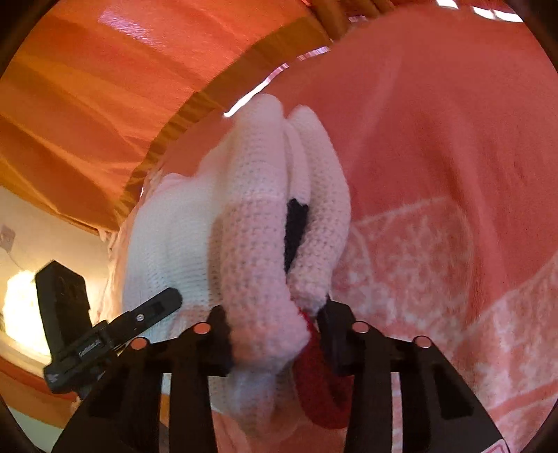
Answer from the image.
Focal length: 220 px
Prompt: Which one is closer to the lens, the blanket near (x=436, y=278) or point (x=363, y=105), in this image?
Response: The blanket near (x=436, y=278).

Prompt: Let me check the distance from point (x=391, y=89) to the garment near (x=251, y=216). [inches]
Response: 7.5 inches.

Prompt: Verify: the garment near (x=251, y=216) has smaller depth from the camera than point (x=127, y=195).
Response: Yes.

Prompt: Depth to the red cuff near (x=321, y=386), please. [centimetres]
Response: 7.8 centimetres.

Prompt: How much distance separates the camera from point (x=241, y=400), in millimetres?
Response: 78 millimetres.

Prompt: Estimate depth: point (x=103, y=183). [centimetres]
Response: 51.5 centimetres.

